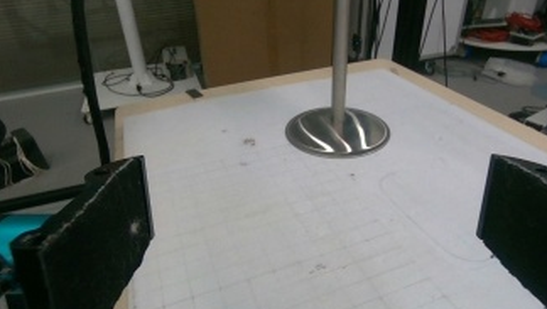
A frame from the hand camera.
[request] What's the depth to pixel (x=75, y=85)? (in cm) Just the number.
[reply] 265.8
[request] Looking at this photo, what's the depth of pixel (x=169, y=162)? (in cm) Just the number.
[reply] 47.9
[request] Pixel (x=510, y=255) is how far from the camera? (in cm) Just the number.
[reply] 8.4
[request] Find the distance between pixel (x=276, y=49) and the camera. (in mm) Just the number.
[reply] 2050
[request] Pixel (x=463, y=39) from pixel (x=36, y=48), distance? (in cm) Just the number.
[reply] 296.8
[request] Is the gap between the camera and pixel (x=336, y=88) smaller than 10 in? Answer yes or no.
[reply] no
